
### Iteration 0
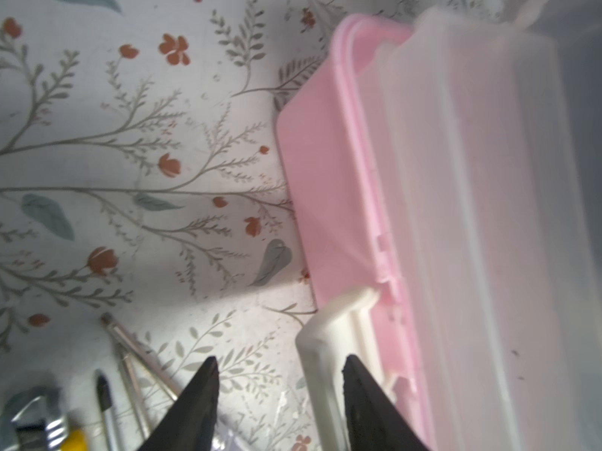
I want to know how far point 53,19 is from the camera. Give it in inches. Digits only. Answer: 4.1
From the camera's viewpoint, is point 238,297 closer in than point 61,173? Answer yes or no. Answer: no
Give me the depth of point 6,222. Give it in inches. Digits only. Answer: 3.6

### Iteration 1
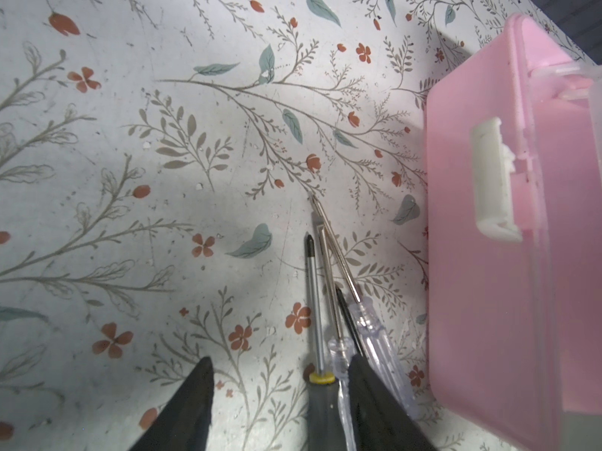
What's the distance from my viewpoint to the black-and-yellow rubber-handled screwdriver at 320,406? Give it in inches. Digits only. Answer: 5.3
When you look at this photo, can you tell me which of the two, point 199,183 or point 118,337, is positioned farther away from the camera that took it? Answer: point 199,183
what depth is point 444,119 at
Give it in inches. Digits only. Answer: 8.6

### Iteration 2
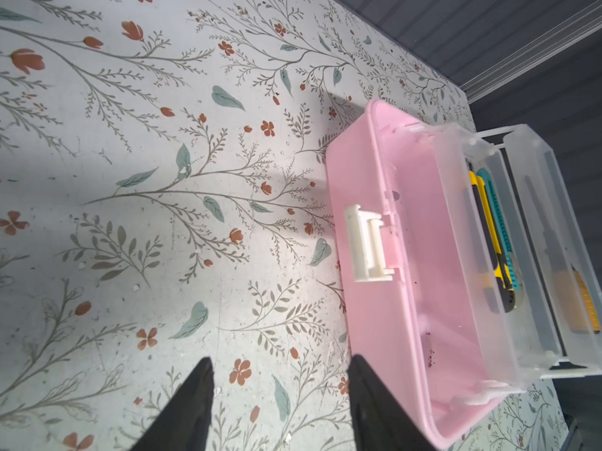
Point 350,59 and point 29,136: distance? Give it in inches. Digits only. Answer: 14.8
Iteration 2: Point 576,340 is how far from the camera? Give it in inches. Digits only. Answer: 10.1
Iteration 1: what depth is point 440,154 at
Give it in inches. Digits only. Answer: 8.5
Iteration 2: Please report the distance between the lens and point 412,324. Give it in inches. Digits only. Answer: 7.7
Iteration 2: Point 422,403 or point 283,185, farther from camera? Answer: point 283,185
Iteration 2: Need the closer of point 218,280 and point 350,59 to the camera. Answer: point 218,280
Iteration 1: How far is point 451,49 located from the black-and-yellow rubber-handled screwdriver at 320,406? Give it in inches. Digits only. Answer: 13.2
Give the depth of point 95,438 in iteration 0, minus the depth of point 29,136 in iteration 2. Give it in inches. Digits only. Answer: -1.2
